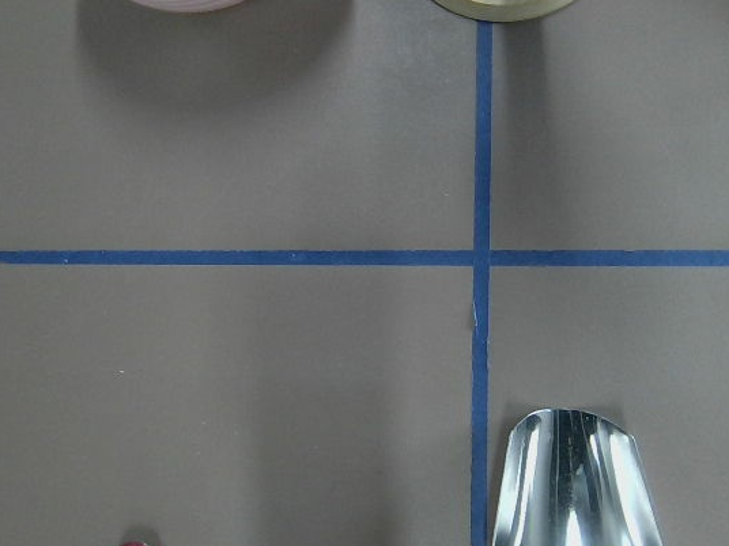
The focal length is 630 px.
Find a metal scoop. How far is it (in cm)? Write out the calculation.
Location: (574, 523)
Edges: (495, 519), (654, 519)
Span in the image = 654 - 495 = 159 px
Real span ≈ 8.9 cm
Distance from the camera = focal length · real span / span in the image = 630 · 8.9 / 159 = 35.3 cm
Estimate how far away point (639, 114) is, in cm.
39.5
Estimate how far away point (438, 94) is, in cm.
41.5
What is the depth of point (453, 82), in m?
0.41
